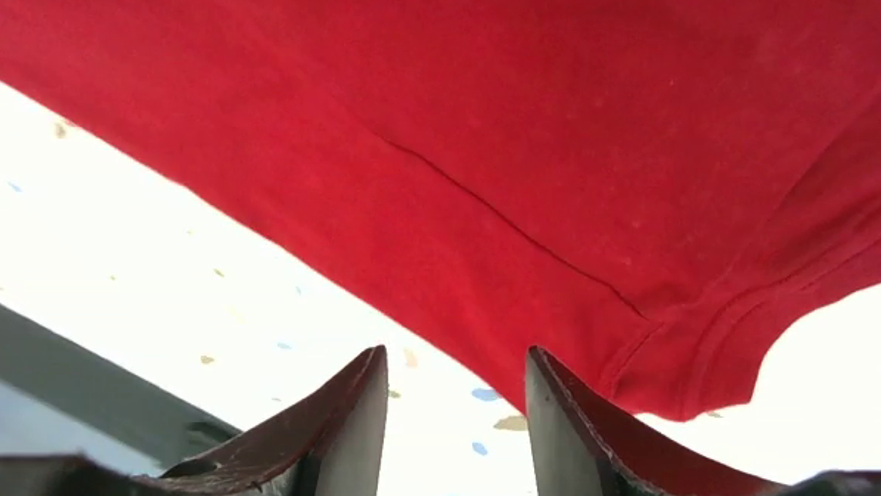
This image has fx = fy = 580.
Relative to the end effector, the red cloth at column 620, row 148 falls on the right.
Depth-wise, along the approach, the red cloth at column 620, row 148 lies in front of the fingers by 5.7 centimeters.
